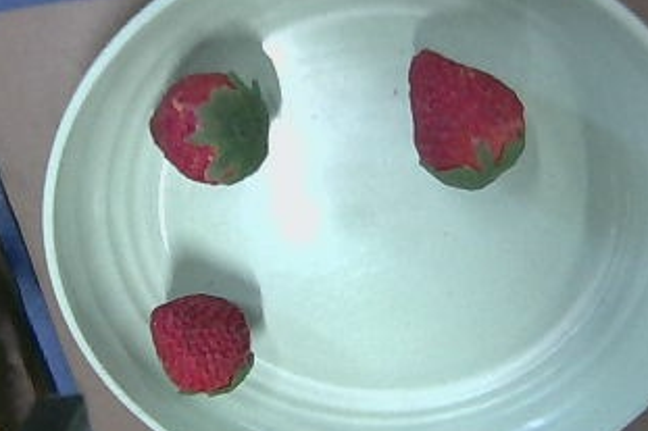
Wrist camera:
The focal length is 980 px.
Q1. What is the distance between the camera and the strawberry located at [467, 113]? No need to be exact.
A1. about 25 centimetres

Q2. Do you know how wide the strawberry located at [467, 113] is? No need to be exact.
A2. about 3 centimetres

